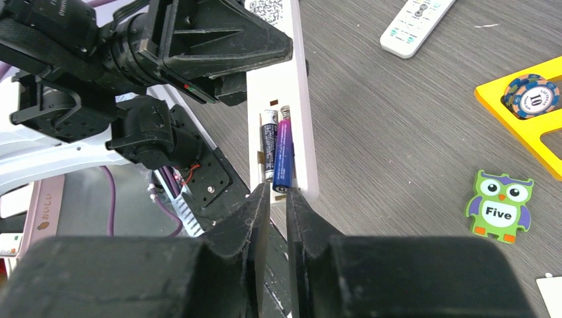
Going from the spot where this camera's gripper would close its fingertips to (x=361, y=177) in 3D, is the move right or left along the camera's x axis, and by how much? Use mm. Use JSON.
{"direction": "right", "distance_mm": 106}

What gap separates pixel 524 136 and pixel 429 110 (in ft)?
0.322

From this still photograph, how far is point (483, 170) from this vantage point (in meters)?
0.319

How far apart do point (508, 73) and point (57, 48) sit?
0.444 meters

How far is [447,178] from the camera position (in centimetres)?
33.3

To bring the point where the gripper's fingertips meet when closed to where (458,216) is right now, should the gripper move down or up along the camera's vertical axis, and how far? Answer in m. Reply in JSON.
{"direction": "down", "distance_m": 0.047}

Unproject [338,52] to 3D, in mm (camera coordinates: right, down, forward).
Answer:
(83, -159, 424)

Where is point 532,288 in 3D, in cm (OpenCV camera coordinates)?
(24.9, 12.8, 28.3)

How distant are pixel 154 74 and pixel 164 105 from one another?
17.0cm

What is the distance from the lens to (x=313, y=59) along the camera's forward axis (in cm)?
43.8

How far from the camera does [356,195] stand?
37.2cm

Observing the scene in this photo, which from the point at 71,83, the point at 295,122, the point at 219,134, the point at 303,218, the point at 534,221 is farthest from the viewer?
the point at 219,134

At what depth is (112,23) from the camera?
23.6 centimetres

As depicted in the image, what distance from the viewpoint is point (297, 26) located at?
18.3 centimetres

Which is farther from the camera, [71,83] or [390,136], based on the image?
[390,136]

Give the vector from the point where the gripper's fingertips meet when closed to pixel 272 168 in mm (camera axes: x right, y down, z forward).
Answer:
(-3, -12, 13)

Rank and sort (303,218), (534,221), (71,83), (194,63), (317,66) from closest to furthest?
(303,218) → (194,63) → (71,83) → (534,221) → (317,66)

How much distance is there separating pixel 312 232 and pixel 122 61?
0.745 ft

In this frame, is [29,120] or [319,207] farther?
[319,207]

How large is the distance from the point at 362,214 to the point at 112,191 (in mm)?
438

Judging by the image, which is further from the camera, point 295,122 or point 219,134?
point 219,134

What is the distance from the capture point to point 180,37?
190 millimetres

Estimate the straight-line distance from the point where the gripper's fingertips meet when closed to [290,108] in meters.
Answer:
0.050

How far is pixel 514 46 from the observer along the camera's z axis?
0.332 m

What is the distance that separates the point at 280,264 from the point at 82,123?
0.287m

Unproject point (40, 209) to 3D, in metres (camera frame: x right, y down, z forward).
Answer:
(-0.495, 0.100, 0.579)

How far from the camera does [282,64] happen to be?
17.4 cm
